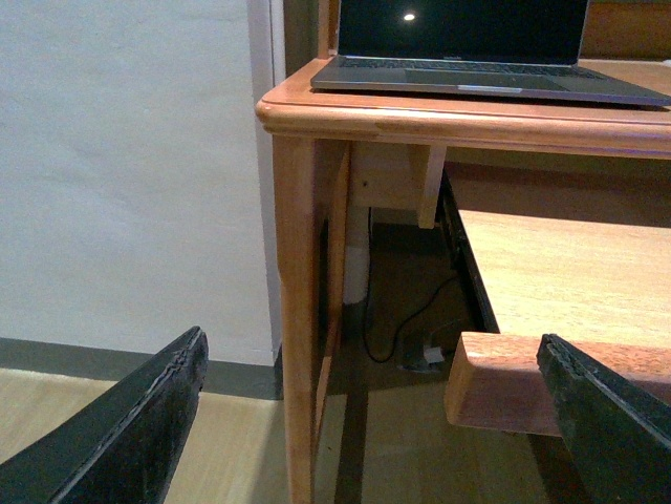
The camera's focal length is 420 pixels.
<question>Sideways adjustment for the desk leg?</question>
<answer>43 millimeters left</answer>
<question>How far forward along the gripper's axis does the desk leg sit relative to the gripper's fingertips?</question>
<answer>270 millimeters</answer>
